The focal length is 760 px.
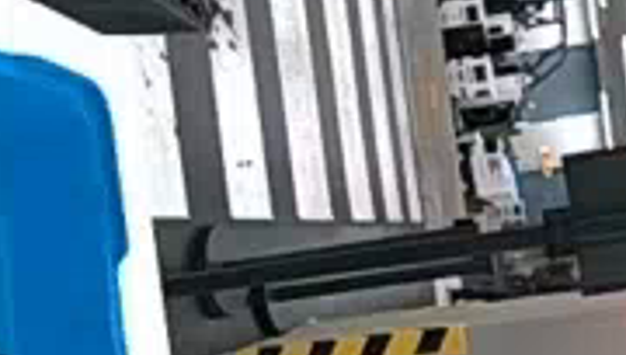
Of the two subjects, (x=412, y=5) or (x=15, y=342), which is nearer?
(x=15, y=342)

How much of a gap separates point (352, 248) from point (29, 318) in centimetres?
124.2

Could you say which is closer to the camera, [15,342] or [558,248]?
[15,342]

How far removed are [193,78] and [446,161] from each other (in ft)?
18.209

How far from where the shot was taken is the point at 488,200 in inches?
357.16

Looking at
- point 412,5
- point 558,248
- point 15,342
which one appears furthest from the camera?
point 412,5

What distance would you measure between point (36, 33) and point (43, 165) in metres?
0.137

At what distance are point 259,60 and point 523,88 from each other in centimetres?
643.1

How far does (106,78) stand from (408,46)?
691.0cm

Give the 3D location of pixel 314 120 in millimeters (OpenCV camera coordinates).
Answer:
(29, -291, 4014)

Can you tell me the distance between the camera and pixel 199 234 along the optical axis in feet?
8.501

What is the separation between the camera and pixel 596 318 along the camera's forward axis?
2283mm

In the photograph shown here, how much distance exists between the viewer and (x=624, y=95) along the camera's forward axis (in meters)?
8.748

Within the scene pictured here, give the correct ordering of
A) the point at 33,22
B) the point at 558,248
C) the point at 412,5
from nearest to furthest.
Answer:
the point at 33,22, the point at 558,248, the point at 412,5

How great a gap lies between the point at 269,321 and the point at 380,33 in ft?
12.020

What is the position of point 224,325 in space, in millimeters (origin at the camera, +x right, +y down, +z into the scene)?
(-288, 506, 2662)

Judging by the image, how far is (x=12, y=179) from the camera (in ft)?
1.802

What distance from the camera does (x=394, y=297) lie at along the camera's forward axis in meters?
5.280

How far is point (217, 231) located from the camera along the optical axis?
2.717 metres

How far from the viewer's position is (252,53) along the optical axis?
3.323 meters

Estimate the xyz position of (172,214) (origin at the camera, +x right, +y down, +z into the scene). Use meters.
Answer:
(-0.411, 0.117, 2.452)

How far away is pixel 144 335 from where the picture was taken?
70.2 centimetres
